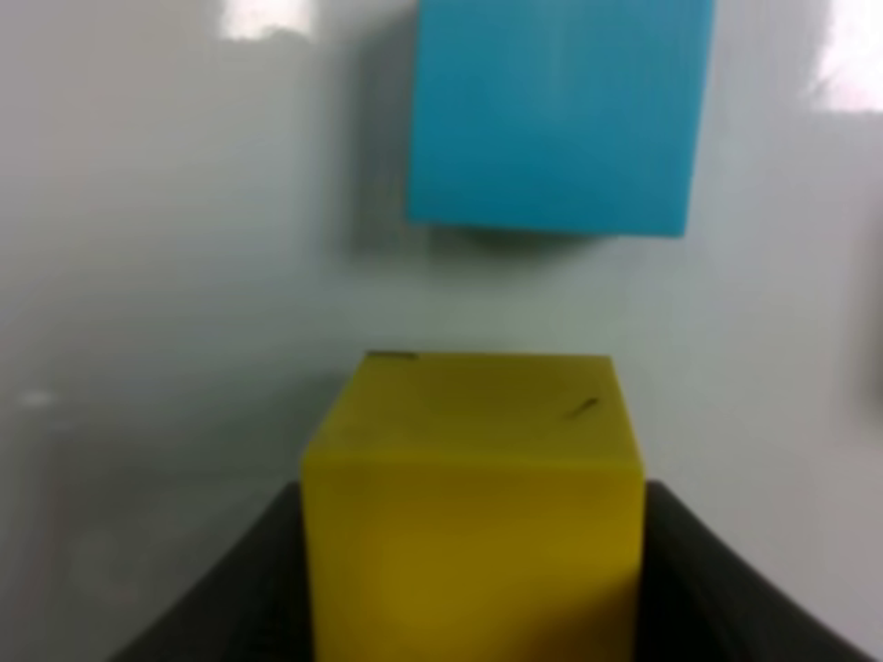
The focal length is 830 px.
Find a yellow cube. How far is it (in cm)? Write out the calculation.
Position in the image: (473, 482)
Edges: (305, 507), (642, 507)
Span in pixels = 642 − 305 = 337 px
Actual span ≈ 3.9 cm
Depth = focal length × actual span / span in pixels = 830 × 3.9 / 337 = 9.6 cm
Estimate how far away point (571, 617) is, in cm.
9.8
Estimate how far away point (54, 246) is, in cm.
16.5
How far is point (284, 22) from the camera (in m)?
0.155
